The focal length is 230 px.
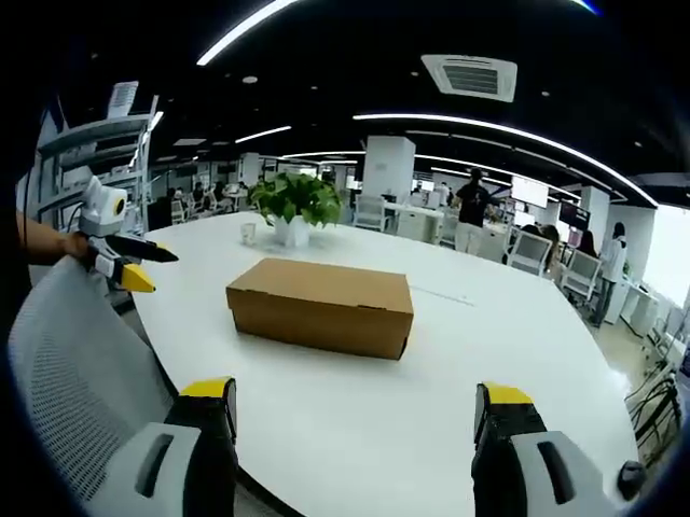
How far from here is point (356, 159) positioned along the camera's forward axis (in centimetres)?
549.4

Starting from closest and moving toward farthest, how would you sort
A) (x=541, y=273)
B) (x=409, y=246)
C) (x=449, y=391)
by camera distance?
(x=449, y=391) < (x=409, y=246) < (x=541, y=273)

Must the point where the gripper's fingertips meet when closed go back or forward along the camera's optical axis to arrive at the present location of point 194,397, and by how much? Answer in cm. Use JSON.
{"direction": "back", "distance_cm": 5.7}

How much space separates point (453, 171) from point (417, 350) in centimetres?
631.5

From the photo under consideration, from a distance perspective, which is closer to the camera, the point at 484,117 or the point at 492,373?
the point at 492,373

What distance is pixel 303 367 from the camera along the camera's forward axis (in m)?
0.312

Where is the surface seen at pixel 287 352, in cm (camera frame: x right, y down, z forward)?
(-10.6, 12.0, 33.7)

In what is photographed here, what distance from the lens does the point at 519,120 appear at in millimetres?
2392

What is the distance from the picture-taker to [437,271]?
2.499ft

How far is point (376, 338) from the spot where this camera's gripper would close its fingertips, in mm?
208

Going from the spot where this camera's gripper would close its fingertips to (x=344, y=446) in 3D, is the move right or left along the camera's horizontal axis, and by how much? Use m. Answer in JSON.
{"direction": "left", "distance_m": 0.022}

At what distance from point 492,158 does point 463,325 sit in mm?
6534

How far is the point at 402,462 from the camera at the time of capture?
0.181 m

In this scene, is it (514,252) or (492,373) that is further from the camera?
(514,252)

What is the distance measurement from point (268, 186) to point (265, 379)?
2.358 feet

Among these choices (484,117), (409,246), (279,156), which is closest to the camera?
(409,246)

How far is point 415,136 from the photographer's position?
5063 millimetres

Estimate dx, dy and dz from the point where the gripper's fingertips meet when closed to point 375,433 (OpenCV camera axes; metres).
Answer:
(0.013, 0.126, 0.092)

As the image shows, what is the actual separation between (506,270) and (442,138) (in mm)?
5528

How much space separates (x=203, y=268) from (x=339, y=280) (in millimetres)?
500

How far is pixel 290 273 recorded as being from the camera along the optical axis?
40.5 centimetres

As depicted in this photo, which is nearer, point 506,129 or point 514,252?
point 514,252

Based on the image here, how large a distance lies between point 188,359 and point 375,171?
5962 mm

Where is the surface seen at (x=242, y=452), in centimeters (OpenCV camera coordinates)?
(-12.1, 18.9, 16.8)

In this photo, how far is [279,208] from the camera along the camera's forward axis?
0.772 meters

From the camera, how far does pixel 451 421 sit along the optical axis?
231 millimetres

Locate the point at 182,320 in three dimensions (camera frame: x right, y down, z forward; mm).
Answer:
(-347, 88, 360)
